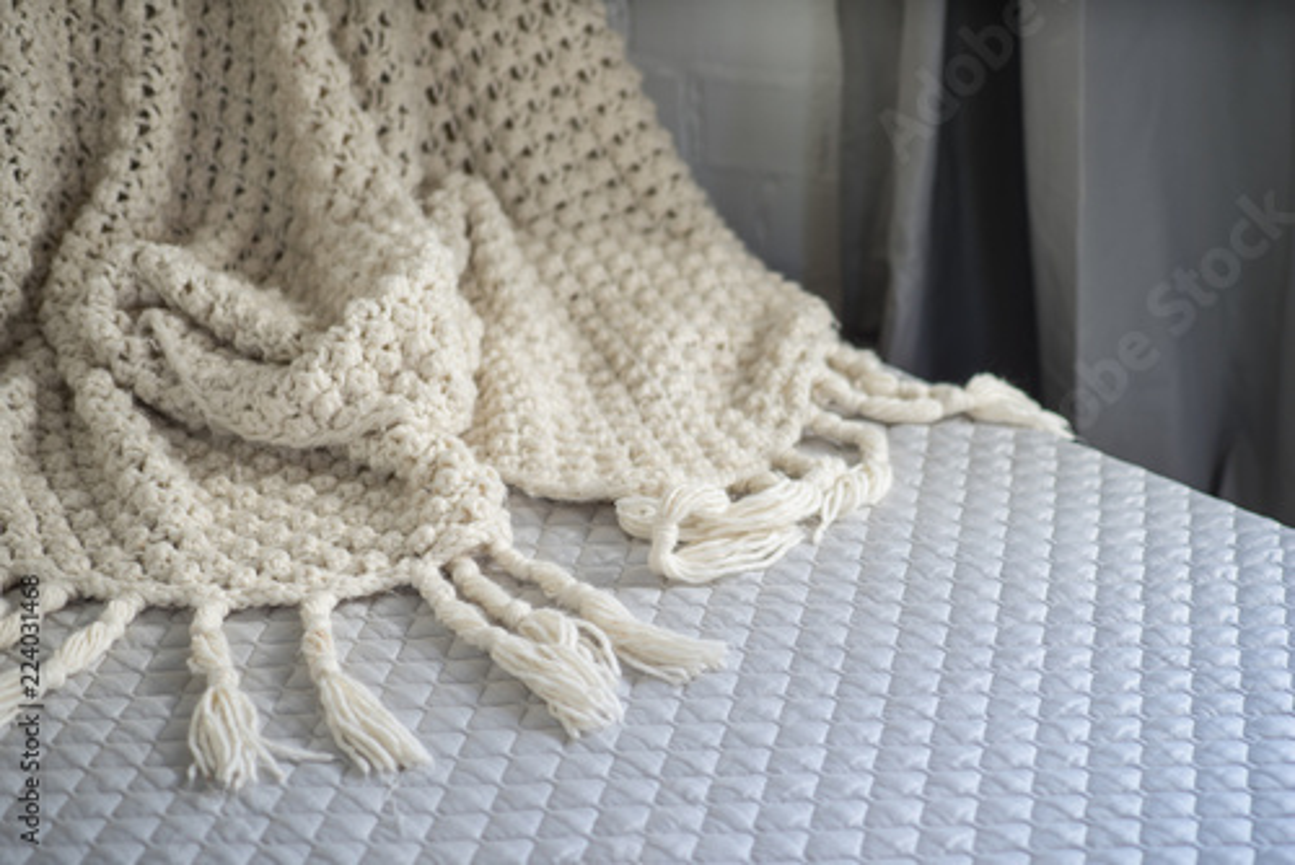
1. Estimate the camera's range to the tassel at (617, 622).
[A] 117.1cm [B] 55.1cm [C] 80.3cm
[A] 117.1cm
